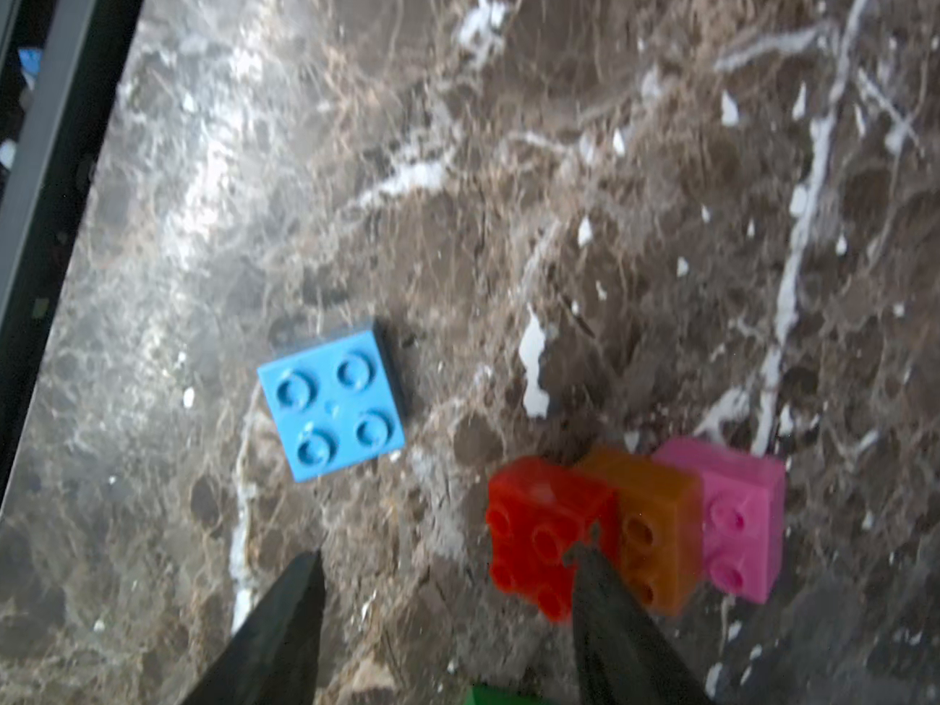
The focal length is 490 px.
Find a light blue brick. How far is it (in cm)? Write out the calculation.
Location: (327, 387)
Edge pixels: (276, 425), (395, 384)
Size in the image = sqrt((395 - 276)**2 + (425 - 384)**2) = 126 px
Real size ~ 3.3 cm
Depth = focal length * real size / size in the image = 490 * 3.3 / 126 = 12.8 cm
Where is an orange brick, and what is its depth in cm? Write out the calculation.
Location: (659, 492)
Edge pixels: (620, 536), (702, 500)
Size in the image = sqrt((702 - 620)**2 + (536 - 500)**2) = 90 px
Real size ~ 2.5 cm
Depth = focal length * real size / size in the image = 490 * 2.5 / 90 = 13.6 cm
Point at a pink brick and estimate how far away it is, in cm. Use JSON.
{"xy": [742, 480], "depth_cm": 13.3}
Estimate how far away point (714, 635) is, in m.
0.18
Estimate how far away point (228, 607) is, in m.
0.16
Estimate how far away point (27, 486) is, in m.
0.15
